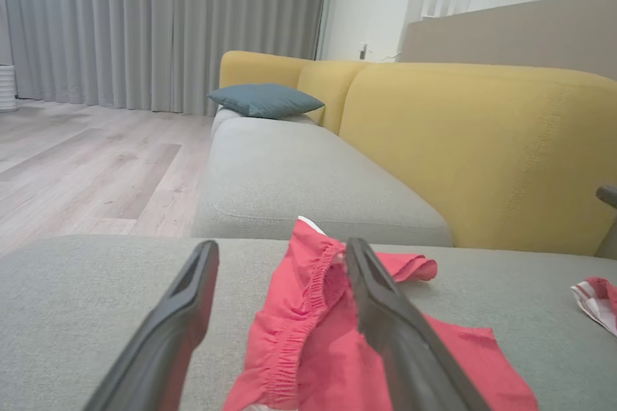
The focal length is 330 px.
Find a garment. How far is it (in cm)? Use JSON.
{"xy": [320, 361], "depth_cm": 25.2}
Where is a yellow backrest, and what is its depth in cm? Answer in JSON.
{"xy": [488, 146], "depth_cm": 68.7}
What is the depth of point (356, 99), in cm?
146.9
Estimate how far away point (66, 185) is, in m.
1.474
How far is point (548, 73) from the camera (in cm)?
62.8
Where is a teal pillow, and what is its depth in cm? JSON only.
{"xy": [266, 99], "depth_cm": 165.5}
